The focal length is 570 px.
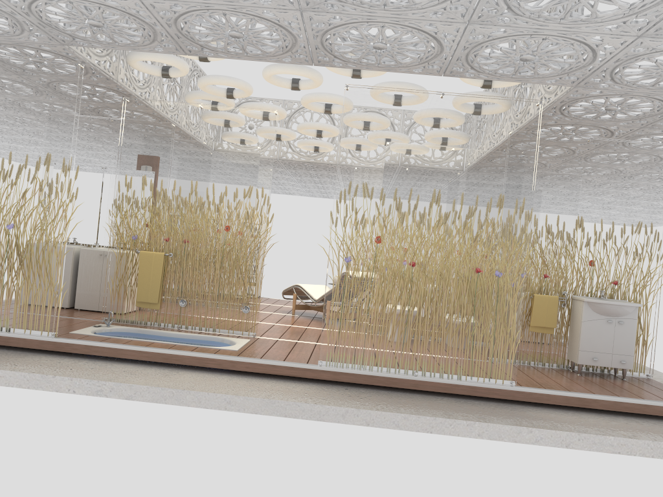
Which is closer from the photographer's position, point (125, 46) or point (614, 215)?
point (125, 46)

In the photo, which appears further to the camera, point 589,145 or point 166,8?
point 589,145

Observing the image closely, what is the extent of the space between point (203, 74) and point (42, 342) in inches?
244

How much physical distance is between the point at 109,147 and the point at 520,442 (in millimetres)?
6395

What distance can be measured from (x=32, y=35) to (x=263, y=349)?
3.70 metres

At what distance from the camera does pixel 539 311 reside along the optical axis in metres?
6.28

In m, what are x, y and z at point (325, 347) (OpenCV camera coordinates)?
(-0.06, 0.90, 5.26)

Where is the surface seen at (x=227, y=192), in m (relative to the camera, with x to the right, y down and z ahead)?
(-1.19, -0.64, 6.58)

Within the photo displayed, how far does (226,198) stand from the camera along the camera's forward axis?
21.6 ft

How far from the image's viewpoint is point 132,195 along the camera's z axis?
6629 millimetres

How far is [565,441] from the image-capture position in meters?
4.49

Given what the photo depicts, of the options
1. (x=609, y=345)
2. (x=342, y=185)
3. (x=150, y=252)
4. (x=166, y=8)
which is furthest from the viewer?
(x=150, y=252)

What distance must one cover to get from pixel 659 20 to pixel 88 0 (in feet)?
13.4

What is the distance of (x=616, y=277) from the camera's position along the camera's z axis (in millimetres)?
6368

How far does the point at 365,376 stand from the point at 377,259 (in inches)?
42.7

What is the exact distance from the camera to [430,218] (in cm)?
523

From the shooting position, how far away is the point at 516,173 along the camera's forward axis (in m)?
5.20

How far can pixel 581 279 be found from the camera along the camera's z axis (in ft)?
21.0

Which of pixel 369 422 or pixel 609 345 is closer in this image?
pixel 369 422

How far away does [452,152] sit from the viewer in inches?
206

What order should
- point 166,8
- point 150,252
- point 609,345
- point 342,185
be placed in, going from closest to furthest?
point 166,8, point 342,185, point 609,345, point 150,252

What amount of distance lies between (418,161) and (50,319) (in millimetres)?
3725

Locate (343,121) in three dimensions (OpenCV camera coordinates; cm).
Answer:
(11, -117, 527)
